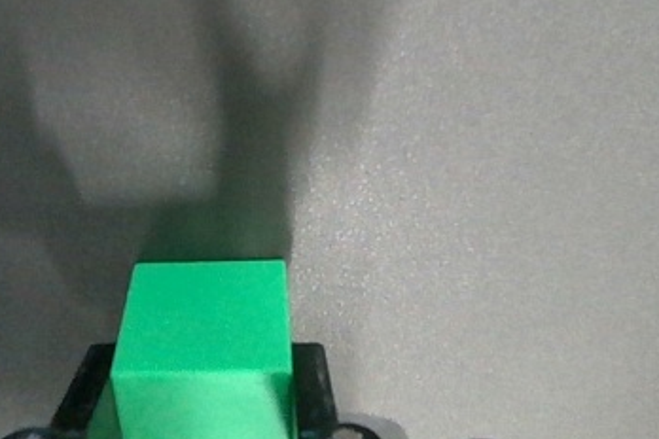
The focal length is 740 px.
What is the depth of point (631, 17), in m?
0.141
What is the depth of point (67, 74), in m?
0.143
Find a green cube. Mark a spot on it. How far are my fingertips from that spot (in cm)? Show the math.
Where the fingertips would meet: at (207, 417), depth ≈ 16.4 cm
Green cube: at (203, 369), depth ≈ 13.8 cm
Forward = object depth - fingertip depth = 13.8 - 16.4 = -2.6 cm
Right of the fingertips ≈ 0.1 cm
Down from the fingertips ≈ -1.9 cm
Straight-line distance = sqrt(forward^2 + right^2 + down^2) = sqrt((-2.6)^2 + 0.1^2 + (-1.9)^2) = 3.2 cm
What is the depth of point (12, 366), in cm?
17.9
